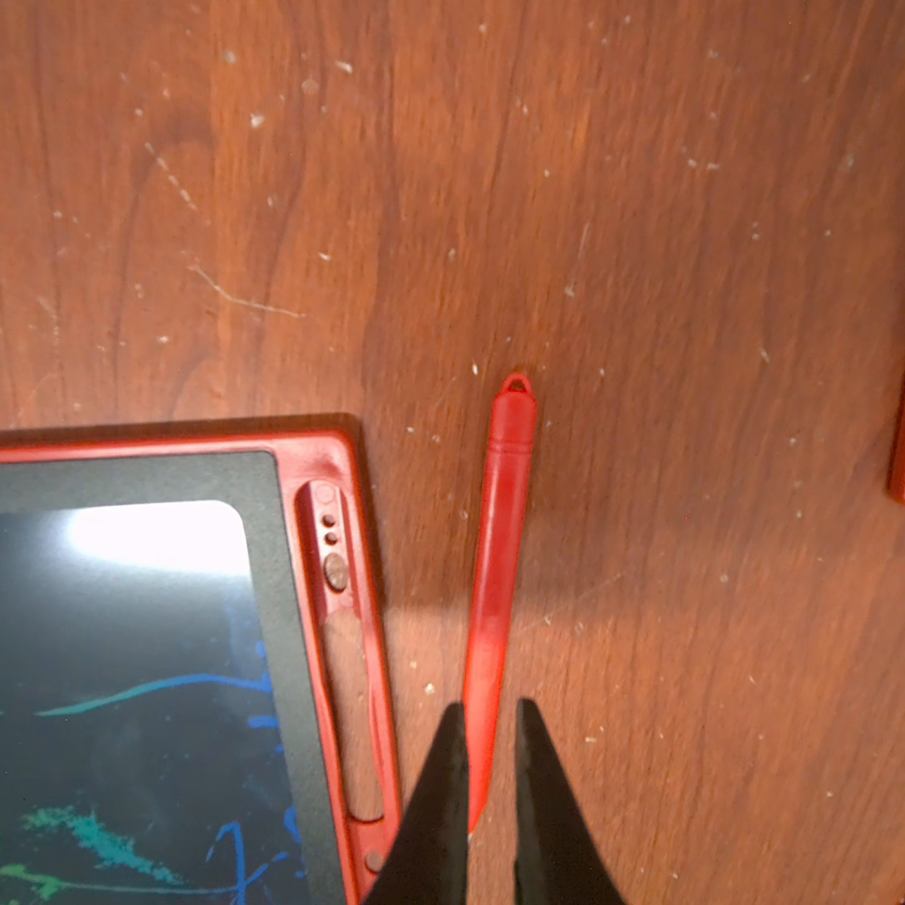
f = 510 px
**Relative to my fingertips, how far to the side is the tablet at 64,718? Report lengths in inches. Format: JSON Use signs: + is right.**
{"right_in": -3.9}

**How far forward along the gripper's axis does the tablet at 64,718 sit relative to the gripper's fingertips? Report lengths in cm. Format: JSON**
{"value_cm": 1.3}

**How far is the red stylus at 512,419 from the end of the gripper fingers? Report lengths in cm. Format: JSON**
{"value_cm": 5.6}

